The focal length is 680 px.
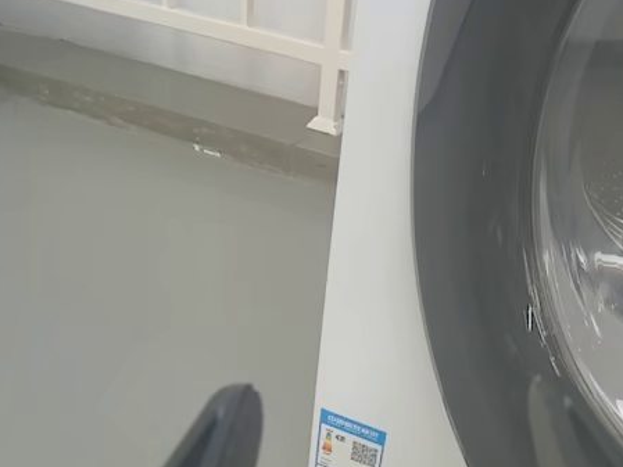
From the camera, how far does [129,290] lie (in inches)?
38.50

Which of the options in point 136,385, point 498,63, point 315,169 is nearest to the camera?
point 498,63

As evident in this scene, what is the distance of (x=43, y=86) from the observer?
1472mm

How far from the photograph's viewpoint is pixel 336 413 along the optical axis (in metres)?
0.60

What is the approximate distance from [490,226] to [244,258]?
68.7 centimetres

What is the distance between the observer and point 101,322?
2.989 feet

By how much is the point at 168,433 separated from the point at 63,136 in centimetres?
85.1

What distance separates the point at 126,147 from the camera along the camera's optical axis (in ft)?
4.60

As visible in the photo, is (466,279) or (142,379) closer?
(466,279)

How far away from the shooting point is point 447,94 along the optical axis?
0.40 m

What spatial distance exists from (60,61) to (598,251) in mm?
1319

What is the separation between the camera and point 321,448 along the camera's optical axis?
2.055 ft

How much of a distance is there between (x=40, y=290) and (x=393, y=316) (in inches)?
23.98

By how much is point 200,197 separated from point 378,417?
0.74 metres

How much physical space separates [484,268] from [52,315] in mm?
654

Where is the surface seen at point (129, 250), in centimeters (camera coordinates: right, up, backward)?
(-27.3, -2.7, -107.6)

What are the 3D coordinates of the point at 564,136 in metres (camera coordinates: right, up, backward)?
(0.161, 0.063, -0.421)

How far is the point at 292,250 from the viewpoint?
110.8 cm

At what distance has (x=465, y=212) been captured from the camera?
1.420ft

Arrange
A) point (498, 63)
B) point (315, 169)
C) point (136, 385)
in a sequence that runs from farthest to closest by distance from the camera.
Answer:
point (315, 169) > point (136, 385) > point (498, 63)

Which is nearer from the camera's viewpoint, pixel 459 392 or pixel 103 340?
pixel 459 392

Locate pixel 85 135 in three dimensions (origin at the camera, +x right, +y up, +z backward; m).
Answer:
(-0.443, 0.194, -1.427)

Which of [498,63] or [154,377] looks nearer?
[498,63]
